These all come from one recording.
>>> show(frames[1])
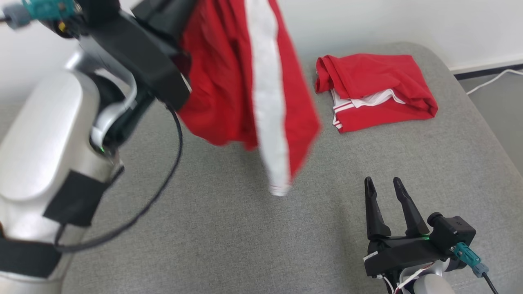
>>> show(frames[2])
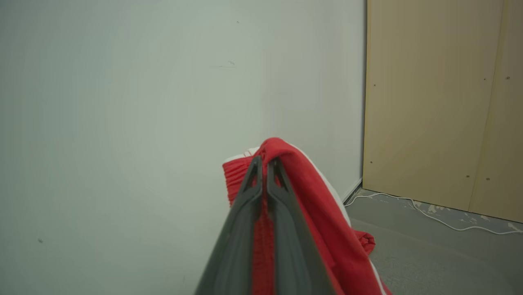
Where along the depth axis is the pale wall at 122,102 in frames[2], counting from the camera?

25.5 centimeters

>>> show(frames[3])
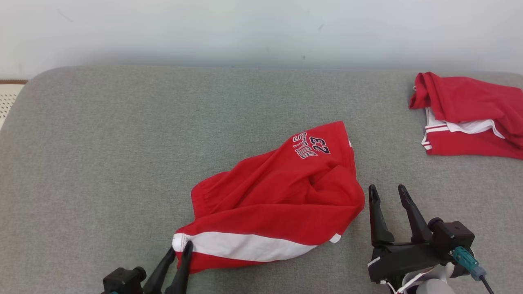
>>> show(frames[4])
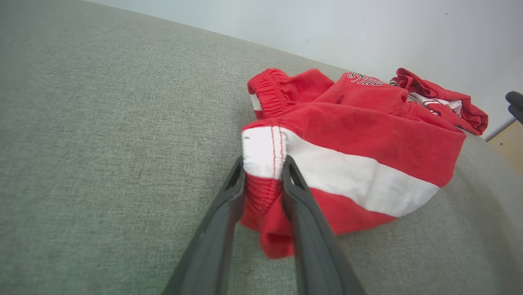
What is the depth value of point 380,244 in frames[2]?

53.2 centimeters

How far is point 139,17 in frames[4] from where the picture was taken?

26.8 centimeters

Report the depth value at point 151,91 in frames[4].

16.6 centimeters

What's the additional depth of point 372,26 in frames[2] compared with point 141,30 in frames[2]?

64.9 centimeters

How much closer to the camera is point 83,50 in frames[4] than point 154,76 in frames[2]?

8.7 centimeters

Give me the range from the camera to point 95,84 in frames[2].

24.8 centimeters

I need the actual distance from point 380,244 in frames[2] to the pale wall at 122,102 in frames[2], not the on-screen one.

67.0 centimeters

